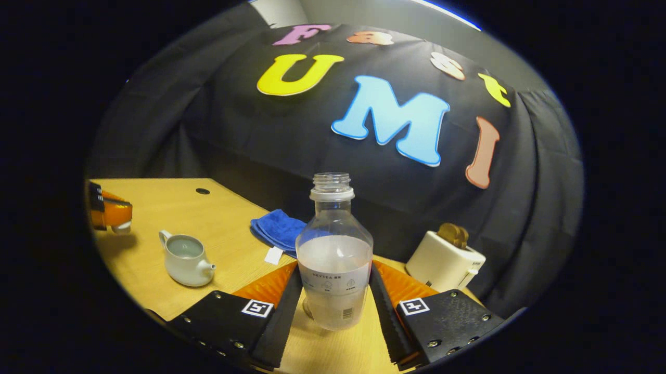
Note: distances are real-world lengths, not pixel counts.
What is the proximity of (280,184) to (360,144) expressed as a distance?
28.2 centimetres

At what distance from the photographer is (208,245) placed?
0.244 m

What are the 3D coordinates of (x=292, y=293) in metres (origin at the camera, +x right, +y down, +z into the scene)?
(-0.028, 0.077, 0.088)

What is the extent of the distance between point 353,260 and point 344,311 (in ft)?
0.204

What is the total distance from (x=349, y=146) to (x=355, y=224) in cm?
39.1

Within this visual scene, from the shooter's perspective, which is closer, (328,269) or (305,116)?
(328,269)

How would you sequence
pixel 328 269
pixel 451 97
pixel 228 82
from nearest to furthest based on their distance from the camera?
pixel 328 269
pixel 451 97
pixel 228 82

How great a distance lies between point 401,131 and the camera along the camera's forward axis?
43.4cm

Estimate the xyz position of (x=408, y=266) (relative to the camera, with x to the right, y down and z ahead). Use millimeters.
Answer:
(221, 256, 412)

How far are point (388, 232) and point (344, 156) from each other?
0.291m

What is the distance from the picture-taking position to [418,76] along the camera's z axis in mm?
417

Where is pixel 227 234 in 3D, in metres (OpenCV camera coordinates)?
(-0.254, 0.116, 0.319)

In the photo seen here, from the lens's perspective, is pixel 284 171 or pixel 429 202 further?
pixel 284 171

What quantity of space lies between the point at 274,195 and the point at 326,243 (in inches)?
18.35

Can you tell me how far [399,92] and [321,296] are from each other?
613mm

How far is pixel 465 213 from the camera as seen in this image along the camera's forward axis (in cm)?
42.1

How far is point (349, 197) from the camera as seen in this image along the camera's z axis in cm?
10.4

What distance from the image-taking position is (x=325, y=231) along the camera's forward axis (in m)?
0.101

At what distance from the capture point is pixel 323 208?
104 millimetres

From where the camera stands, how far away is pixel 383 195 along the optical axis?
1.508 feet

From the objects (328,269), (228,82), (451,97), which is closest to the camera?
(328,269)

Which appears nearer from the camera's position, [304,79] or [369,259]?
[369,259]

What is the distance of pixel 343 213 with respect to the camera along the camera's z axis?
0.345 feet
